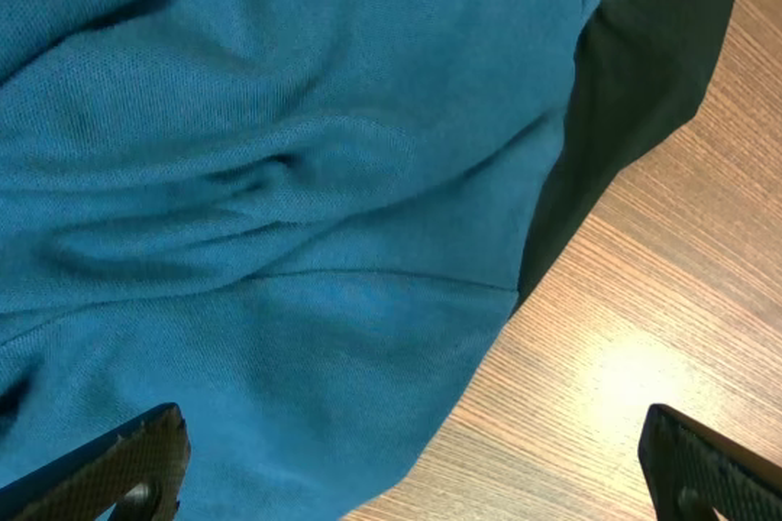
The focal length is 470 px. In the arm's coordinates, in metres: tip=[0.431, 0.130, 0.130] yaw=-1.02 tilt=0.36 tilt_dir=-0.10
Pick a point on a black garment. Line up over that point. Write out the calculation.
Black garment: at (650, 42)
Spot straight below the gripper: (359, 298)
Gap right in the picture ≈ 0.135 m
Gap up in the picture ≈ 0.113 m
Picture right, in the arm's axes = (cos(yaw), sin(yaw)) = (cos(-1.02), sin(-1.02)) = (0.523, -0.852)
Picture up, in the arm's axes = (-sin(yaw), cos(yaw)) = (0.852, 0.523)
Move = gap right × picture right + gap up × picture up = 0.135 × (0.523, -0.852) + 0.113 × (0.852, 0.523) = (0.167, -0.056) m
Target = tip + move = (0.431, 0.130) + (0.167, -0.056) = (0.598, 0.074) m
Length of the move = √(0.167² + (-0.056)²) = 0.176 m
Already lined up (within 0.02 m)? 0.176 ≥ 0.02, so no
